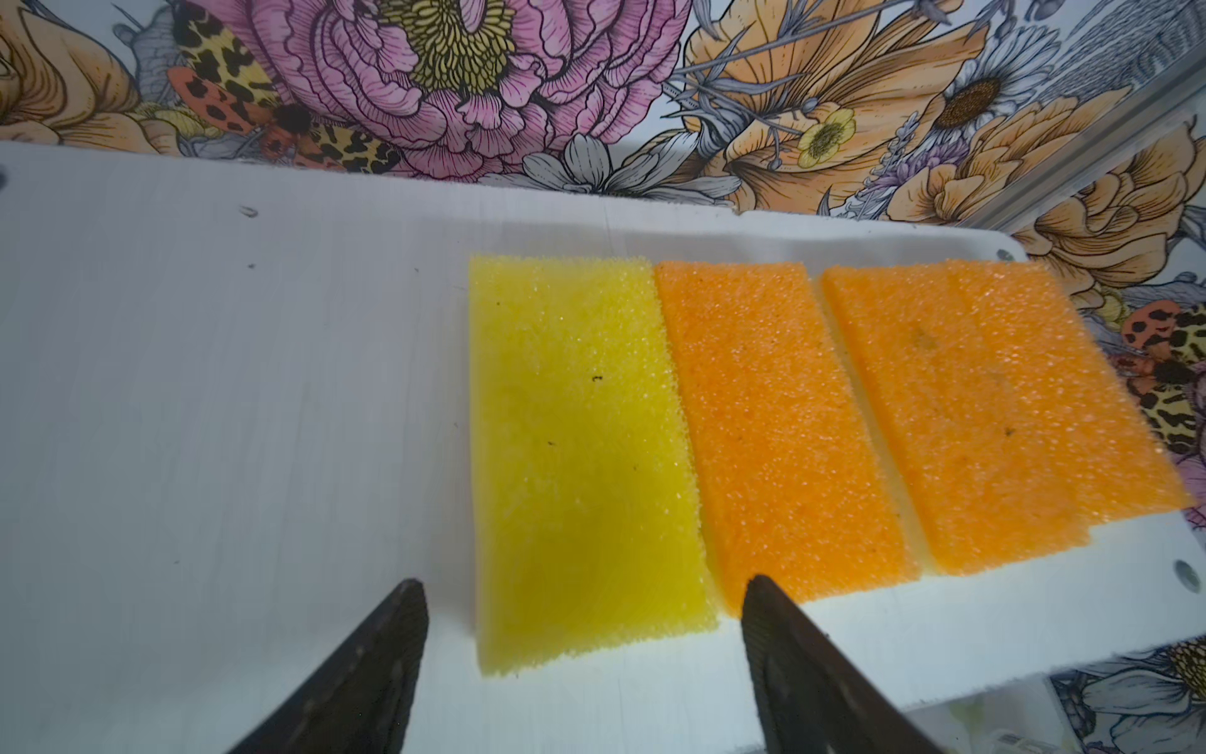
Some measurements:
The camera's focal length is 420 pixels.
If I want to set a napkin beside the straddled orange sponge at (x=801, y=522) on the side facing the yellow sponge at (x=592, y=572), which side of the straddled orange sponge at (x=801, y=522) is that in the image, left or right?

left

If the yellow sponge at (x=592, y=572) is to end up where the straddled orange sponge at (x=801, y=522) is now, must it go right or left in the camera view?

right

